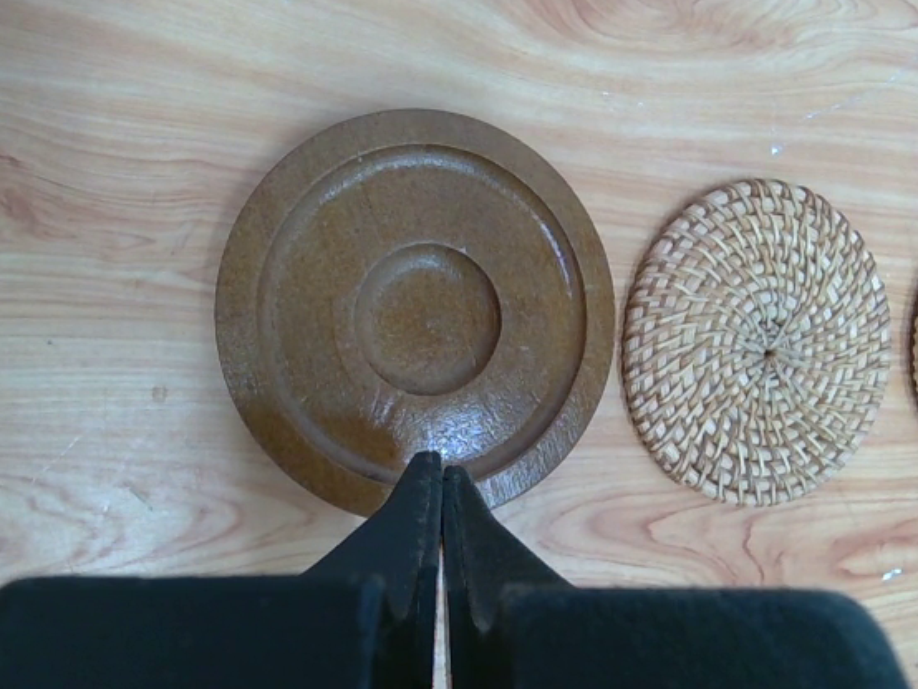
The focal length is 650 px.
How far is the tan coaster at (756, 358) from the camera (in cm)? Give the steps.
Actual size ≈ 10.5 cm
Edge pixels: (756, 181), (756, 504)
Size in pixels = 504 − 181 = 323 px
Distance = focal length × actual size / size in pixels = 650 × 10.5 / 323 = 21.1 cm
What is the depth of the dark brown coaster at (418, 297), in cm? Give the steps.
Actual size ≈ 10.9 cm
Edge pixels: (216, 322), (612, 297)
Size in pixels = √((612 − 216)² + (322 − 297)²) = 397 px
Distance = focal length × actual size / size in pixels = 650 × 10.9 / 397 = 17.8 cm
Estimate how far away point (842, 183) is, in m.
0.222
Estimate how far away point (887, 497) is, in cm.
23.8
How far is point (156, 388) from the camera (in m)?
0.163
